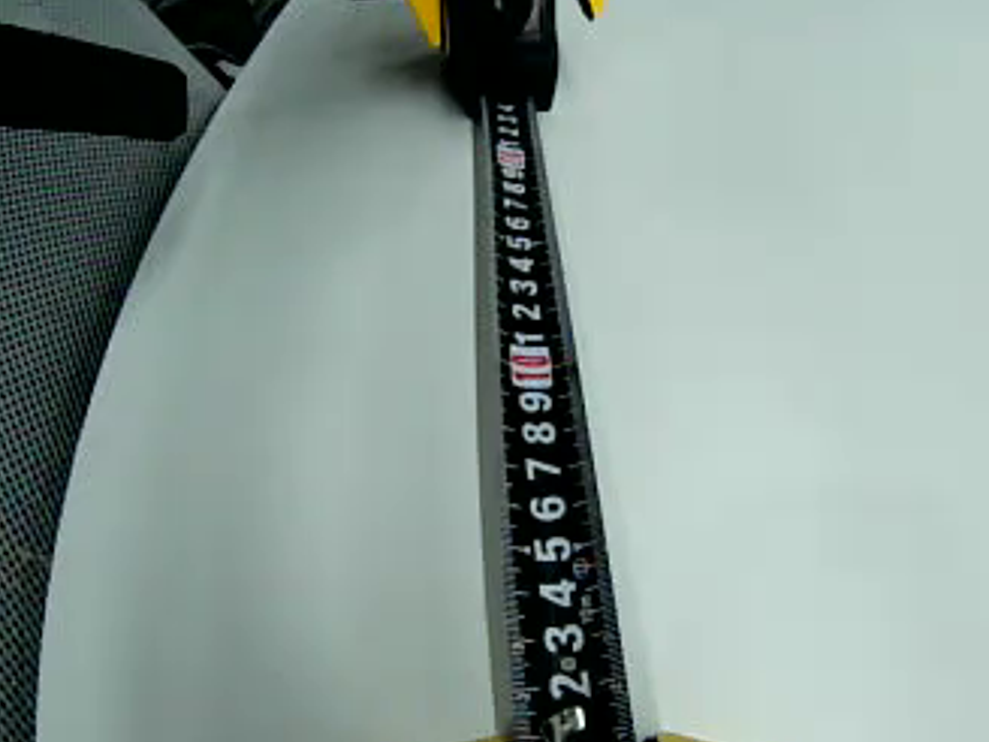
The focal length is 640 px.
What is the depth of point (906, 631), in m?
0.137
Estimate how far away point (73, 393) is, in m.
0.195
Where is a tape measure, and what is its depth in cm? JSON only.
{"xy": [568, 710], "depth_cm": 12.1}
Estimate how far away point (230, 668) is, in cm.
13.3
